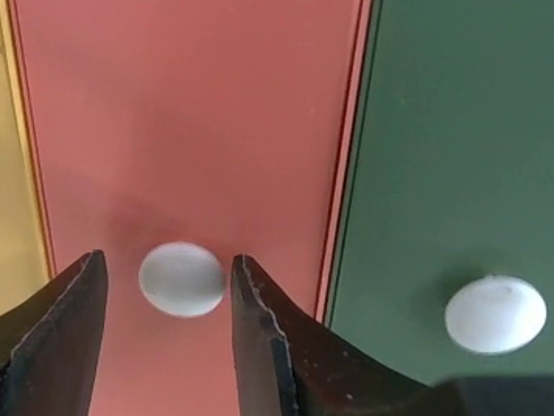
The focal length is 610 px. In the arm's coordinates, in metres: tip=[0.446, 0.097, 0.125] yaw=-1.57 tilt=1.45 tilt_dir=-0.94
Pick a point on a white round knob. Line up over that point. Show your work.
White round knob: pixel (497, 313)
Where the gripper would land: (166, 266)
Gap right in the image: about -0.001 m
Gap up in the image: about -0.006 m
Image right, in the arm's axes = (cos(yaw), sin(yaw)) = (cos(-1.57), sin(-1.57)) = (0.001, -1.000)
Image up, in the arm's axes = (-sin(yaw), cos(yaw)) = (1.000, 0.001)
Move = gap right * image right + gap up * image up = -0.001 * (0.001, -1.000) + (-0.006) * (1.000, 0.001) = (-0.006, 0.001) m
Target = tip + move = (0.446, 0.097) + (-0.006, 0.001) = (0.440, 0.098) m
Distance to move = sqrt((-0.006)^2 + 0.001^2) = 0.006 m
Lined up to begin with (within 0.02 m)? 0.006 < 0.02, so yes
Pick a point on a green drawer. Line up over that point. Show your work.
Green drawer: pixel (522, 150)
Where the gripper would land: (166, 266)
Gap right in the image: about -0.008 m, after correcting for the viewing angle (in raw pixels, the point is right of the landing spot)
Gap up in the image: about 0.033 m
Image right, in the arm's axes = (cos(yaw), sin(yaw)) = (cos(-1.57), sin(-1.57)) = (0.001, -1.000)
Image up, in the arm's axes = (-sin(yaw), cos(yaw)) = (1.000, 0.001)
Move = gap right * image right + gap up * image up = -0.008 * (0.001, -1.000) + 0.033 * (1.000, 0.001) = (0.033, 0.008) m
Target = tip + move = (0.446, 0.097) + (0.033, 0.008) = (0.479, 0.105) m
Distance to move = sqrt(0.033^2 + 0.008^2) = 0.034 m
Lined up to begin with (within 0.02 m)? 0.034 >= 0.02, so no
